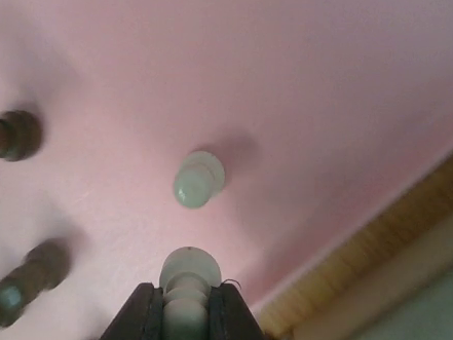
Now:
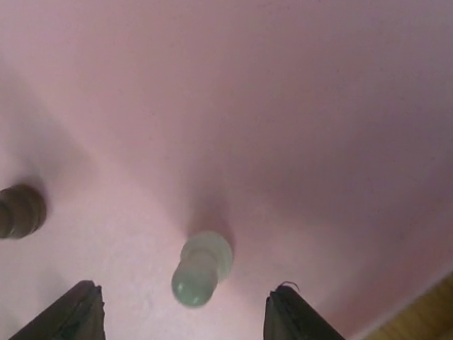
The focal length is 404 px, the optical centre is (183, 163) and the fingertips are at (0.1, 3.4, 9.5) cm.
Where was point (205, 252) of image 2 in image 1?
[201, 165]
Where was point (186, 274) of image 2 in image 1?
[186, 179]
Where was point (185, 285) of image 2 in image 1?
[185, 188]
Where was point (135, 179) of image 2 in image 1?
[129, 107]
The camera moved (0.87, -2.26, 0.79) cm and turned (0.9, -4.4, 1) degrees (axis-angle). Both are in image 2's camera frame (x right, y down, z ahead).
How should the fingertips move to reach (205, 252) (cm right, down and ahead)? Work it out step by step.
In image 1: (201, 165)
Lens distortion: small
Corrected for the turn = (201, 165) rotated by (-0.9, 4.4, -1) degrees = (232, 171)
Parallax in y = 171 - 252 = -81 px
Pixels from centre = 171 - 163 = 8 px
Depth = (focal length · move down - pixels from centre · move ahead) / parallax = (404 · (-2.26) - 8 · 0.79) / (-81) = (-913.04 - 6.32) / (-81) = -919.36 / (-81) = 11.4 cm
Right of the camera = (x - centre x) · depth / focal length = (205 - 183) · 11.4 / 404 = 0.6 cm
Down from the camera = (y - centre y) · depth / focal length = (252 - 163) · 11.4 / 404 = 2.5 cm
From the fingertips = (right, down, depth) - fingertips = (0.6, 2.5, 11.4) - (0.1, 3.4, 9.5) = (0.5, -0.9, 1.9) cm
Between the fingers? no
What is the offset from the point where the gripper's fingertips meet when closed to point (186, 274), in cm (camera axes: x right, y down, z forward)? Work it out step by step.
In image 1: (186, 179)
Lens distortion: small
Corrected for the turn = (186, 179) rotated by (-0.9, 4.4, -1) degrees = (217, 185)
Parallax in y = 185 - 274 = -89 px
Pixels from centre = 185 - 163 = 22 px
Depth = (focal length · move down - pixels from centre · move ahead) / parallax = (404 · (-2.26) - 22 · 0.79) / (-89) = (-913.04 - 17.38) / (-89) = -930.42 / (-89) = 10.5 cm
Right of the camera = (x - centre x) · depth / focal length = (186 - 183) · 10.5 / 404 = 0.1 cm
Down from the camera = (y - centre y) · depth / focal length = (274 - 163) · 10.5 / 404 = 2.9 cm
From the fingertips = (right, down, depth) - fingertips = (0.1, 2.9, 10.5) - (0.1, 3.4, 9.5) = (0.0, -0.5, 1.0) cm
Between the fingers? maybe
